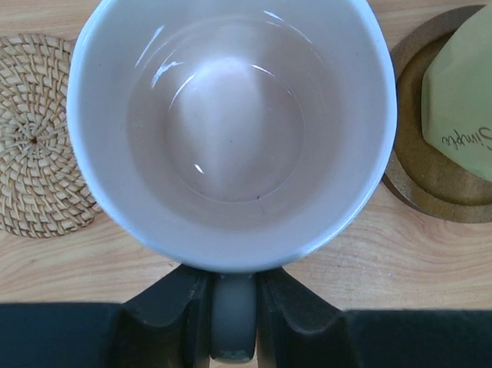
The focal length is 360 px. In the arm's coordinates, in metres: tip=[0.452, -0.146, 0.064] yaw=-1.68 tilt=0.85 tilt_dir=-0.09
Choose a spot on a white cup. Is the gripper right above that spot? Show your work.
White cup: pixel (233, 108)
Spot straight below the gripper: (233, 248)
Error right in the picture ≈ -0.002 m
Error up in the picture ≈ 0.056 m
Picture right, in the arm's axes = (cos(yaw), sin(yaw)) = (cos(-1.68), sin(-1.68)) = (-0.109, -0.994)
Picture up, in the arm's axes = (-sin(yaw), cos(yaw)) = (0.994, -0.109)
Move = error right × picture right + error up × picture up = -0.002 × (-0.109, -0.994) + 0.056 × (0.994, -0.109) = (0.056, -0.004) m
Target = tip + move = (0.452, -0.146) + (0.056, -0.004) = (0.508, -0.150) m
Distance to move = √(0.056² + (-0.004)²) = 0.056 m
Lined up (within 0.02 m)? 0.056 ≥ 0.02, so no
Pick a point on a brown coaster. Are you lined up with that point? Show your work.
Brown coaster: pixel (9, 169)
Spot straight below the gripper: (233, 248)
Error right in the picture ≈ -0.123 m
Error up in the picture ≈ 0.033 m
Picture right, in the arm's axes = (cos(yaw), sin(yaw)) = (cos(-1.68), sin(-1.68)) = (-0.109, -0.994)
Picture up, in the arm's axes = (-sin(yaw), cos(yaw)) = (0.994, -0.109)
Move = error right × picture right + error up × picture up = -0.123 × (-0.109, -0.994) + 0.033 × (0.994, -0.109) = (0.046, 0.119) m
Target = tip + move = (0.452, -0.146) + (0.046, 0.119) = (0.498, -0.027) m
Distance to move = √(0.046² + 0.119²) = 0.128 m
Lined up (within 0.02 m)? 0.128 ≥ 0.02, so no
